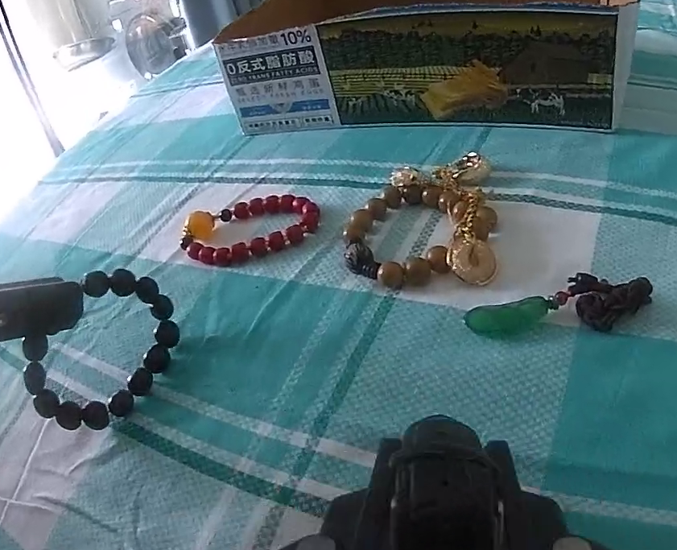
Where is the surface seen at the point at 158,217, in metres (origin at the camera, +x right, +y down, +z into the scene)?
(-0.124, -0.041, 0.322)

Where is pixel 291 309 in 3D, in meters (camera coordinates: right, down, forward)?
(-0.021, 0.015, 0.223)

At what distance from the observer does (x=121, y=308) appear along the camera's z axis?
26.1 cm

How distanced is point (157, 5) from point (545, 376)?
2.72 metres

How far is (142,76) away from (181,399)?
2.79m

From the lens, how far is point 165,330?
22.0 centimetres

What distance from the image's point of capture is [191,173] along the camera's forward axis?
14.02 inches

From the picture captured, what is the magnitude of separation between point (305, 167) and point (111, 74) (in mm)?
2940

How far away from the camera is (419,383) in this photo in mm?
177

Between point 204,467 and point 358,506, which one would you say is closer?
point 358,506

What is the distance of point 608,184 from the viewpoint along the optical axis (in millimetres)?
234

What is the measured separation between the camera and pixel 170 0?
2155mm

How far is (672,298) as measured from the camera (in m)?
0.17

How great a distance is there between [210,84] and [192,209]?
0.26 meters

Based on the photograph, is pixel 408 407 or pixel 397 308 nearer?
pixel 408 407

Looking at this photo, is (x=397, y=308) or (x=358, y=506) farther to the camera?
(x=397, y=308)

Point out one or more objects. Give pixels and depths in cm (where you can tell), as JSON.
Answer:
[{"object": "black bead bracelet", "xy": [107, 345]}, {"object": "green pendant", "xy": [505, 319], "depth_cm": 18.2}, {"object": "black wristwatch", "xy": [445, 539], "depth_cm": 8.5}]

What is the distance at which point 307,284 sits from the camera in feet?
0.76
